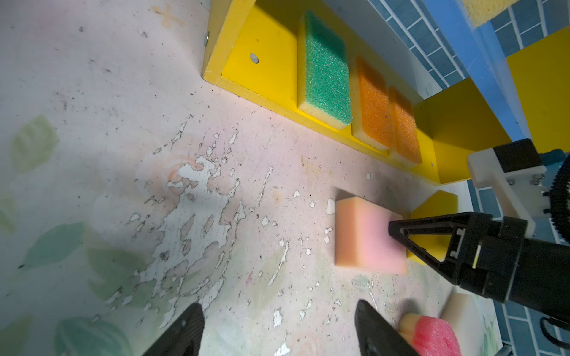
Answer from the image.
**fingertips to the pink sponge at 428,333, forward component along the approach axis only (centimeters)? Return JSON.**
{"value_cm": 8.5}

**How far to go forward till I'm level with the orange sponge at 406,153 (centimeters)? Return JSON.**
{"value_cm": 24.1}

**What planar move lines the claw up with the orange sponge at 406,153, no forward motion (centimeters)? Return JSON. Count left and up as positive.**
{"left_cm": -20.5, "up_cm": 0.1}

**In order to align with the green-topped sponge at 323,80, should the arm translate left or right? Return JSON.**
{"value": "right"}

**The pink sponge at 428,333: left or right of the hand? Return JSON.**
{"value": "right"}

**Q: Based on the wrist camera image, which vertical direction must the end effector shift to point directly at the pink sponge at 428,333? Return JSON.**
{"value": "down"}

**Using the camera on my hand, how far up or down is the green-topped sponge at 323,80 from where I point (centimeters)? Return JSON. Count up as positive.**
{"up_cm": 9.4}

